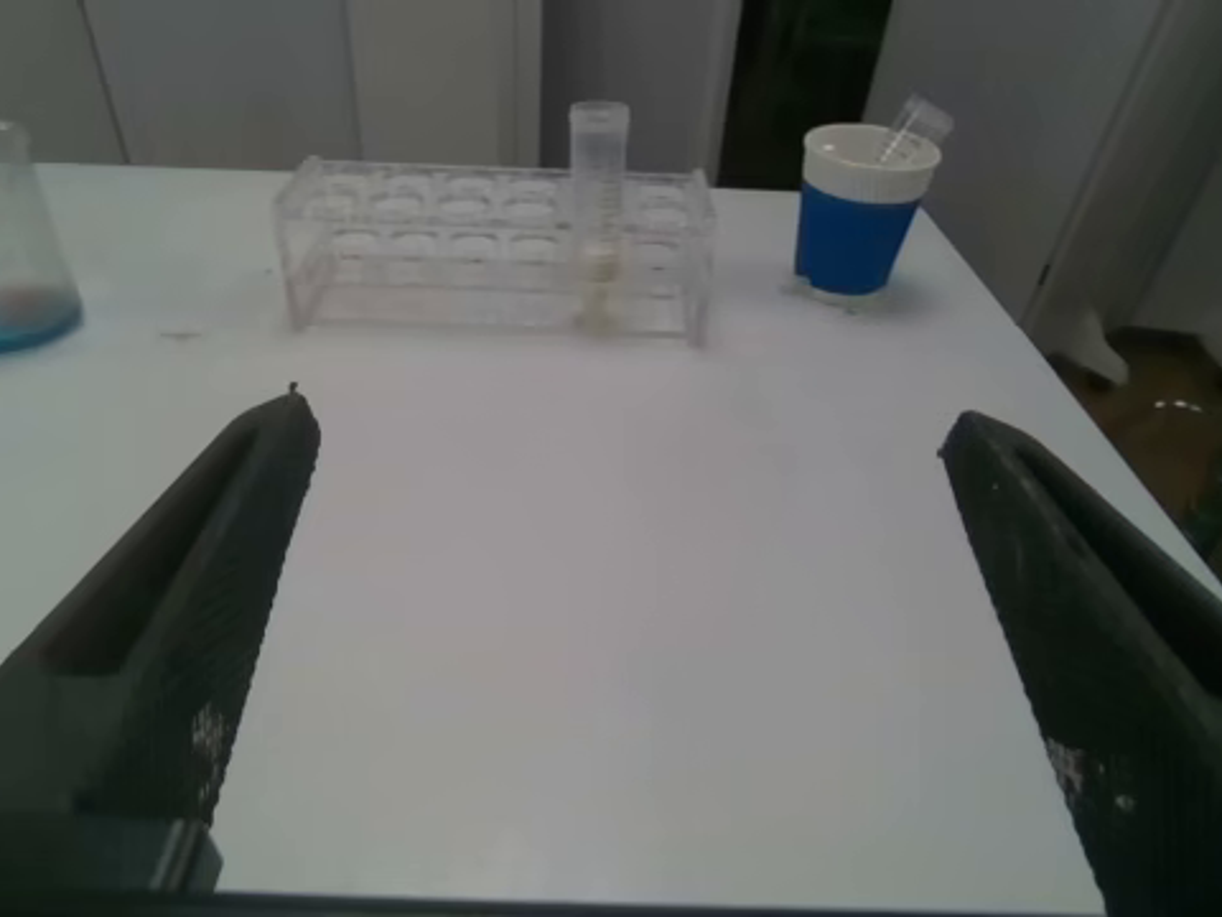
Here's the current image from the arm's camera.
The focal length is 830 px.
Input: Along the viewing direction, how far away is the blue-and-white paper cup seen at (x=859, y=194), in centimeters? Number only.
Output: 46.9
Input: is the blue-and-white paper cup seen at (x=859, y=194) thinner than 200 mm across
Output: yes
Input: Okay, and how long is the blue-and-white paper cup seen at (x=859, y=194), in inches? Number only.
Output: 4.1
